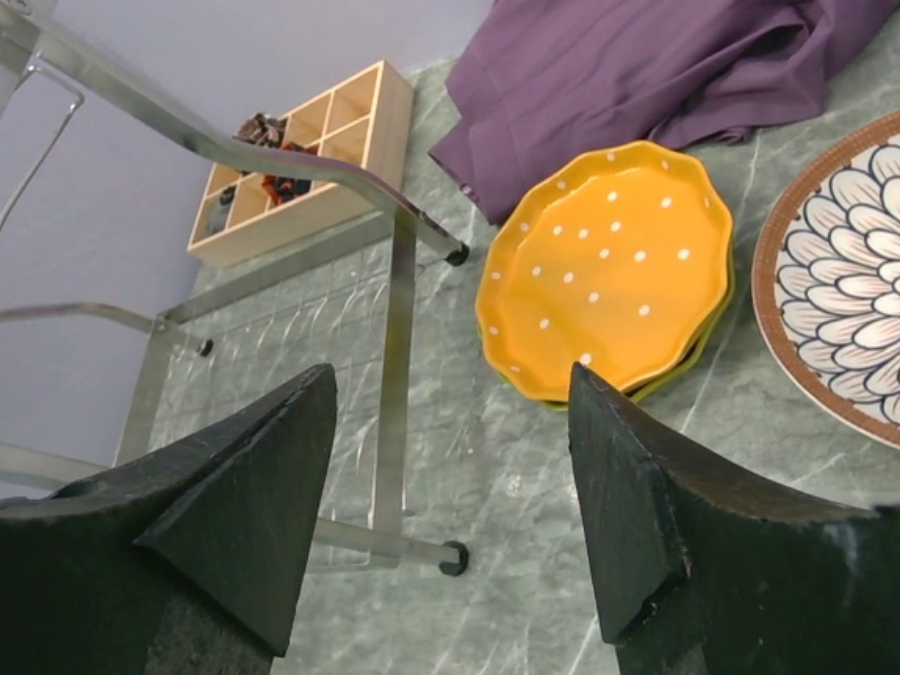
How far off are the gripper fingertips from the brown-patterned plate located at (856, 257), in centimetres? 30.2 centimeters
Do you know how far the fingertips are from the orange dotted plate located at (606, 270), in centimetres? 30.2 centimeters
